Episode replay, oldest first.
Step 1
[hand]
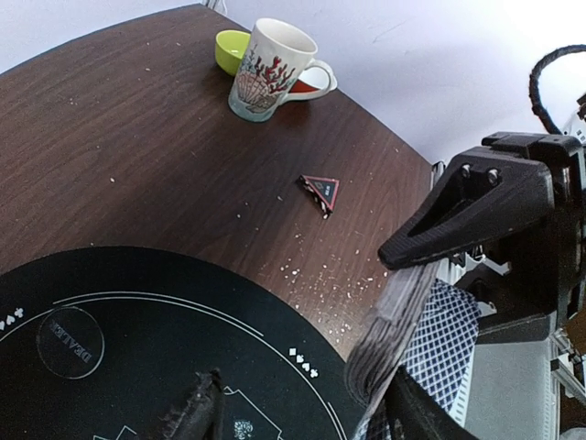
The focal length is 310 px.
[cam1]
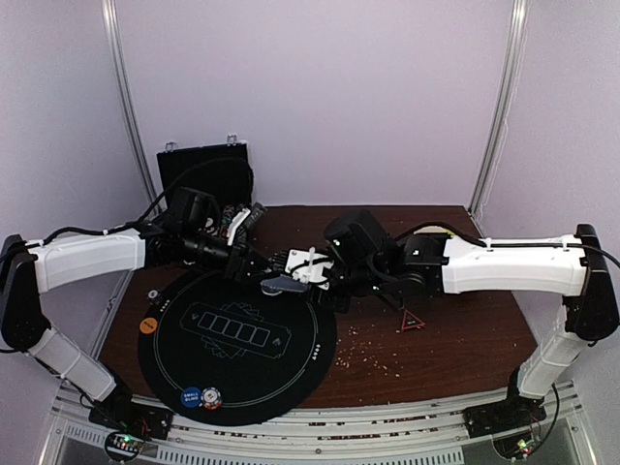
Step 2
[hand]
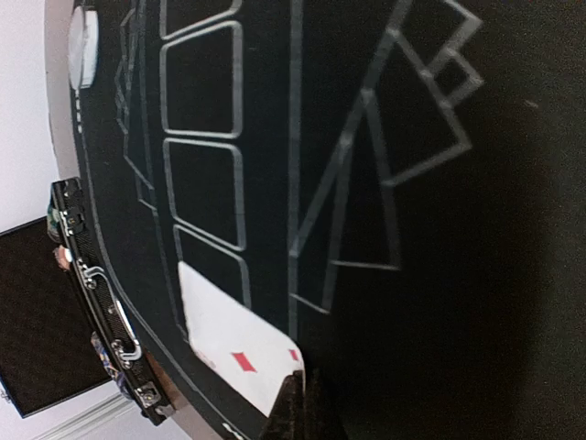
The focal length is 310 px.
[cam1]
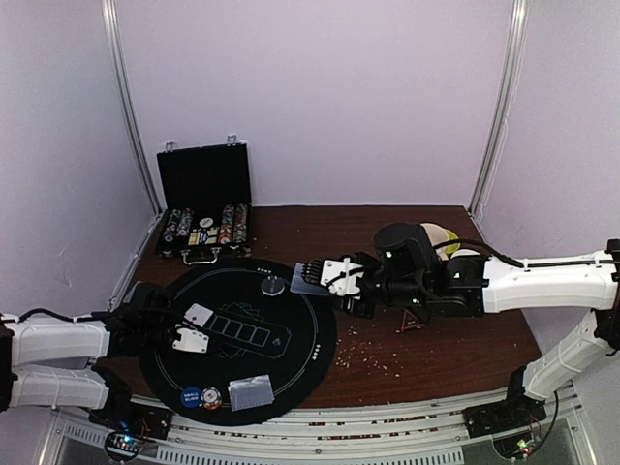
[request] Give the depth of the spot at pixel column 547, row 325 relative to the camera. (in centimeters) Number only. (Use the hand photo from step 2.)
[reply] 4.2
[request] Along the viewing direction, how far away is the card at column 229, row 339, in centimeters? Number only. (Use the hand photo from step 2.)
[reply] 12.3
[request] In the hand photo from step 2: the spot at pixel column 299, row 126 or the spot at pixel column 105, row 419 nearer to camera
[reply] spot at pixel column 299, row 126
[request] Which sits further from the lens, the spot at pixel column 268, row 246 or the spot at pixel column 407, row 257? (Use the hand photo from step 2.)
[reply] spot at pixel column 268, row 246
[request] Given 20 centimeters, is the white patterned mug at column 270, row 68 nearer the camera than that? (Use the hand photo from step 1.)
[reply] no
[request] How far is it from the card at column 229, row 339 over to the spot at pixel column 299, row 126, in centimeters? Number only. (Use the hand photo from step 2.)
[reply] 9.5
